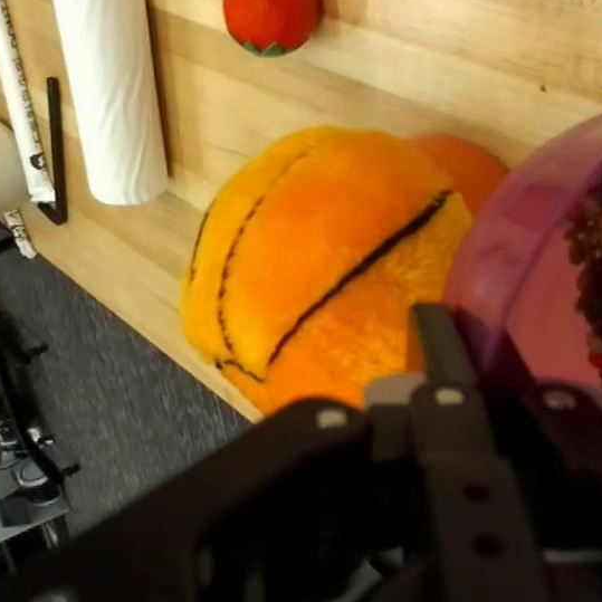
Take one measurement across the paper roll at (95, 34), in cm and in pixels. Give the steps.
Real span ≈ 5.1 cm
Endpoints: (62, 41), (147, 25)
Span in the image = √((147 - 62)² + (41 - 25)²) = 86 px
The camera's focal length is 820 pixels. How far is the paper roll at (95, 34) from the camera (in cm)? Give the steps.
Depth = focal length · real span / span in the image = 820 · 5.1 / 86 = 48.6 cm
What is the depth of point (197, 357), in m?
0.64
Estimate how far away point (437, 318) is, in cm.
15.8
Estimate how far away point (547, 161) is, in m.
0.16
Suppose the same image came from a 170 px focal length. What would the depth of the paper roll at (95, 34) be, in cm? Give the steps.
Depth = focal length · real span / span in the image = 170 · 5.1 / 86 = 10.1 cm
